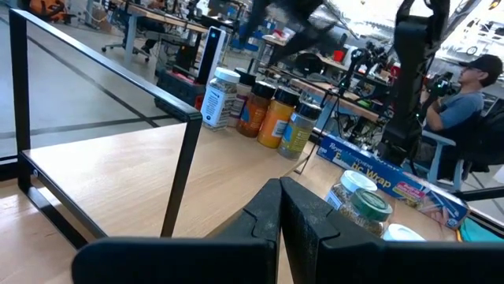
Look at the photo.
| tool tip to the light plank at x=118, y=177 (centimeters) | 22 |
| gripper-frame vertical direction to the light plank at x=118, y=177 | down |
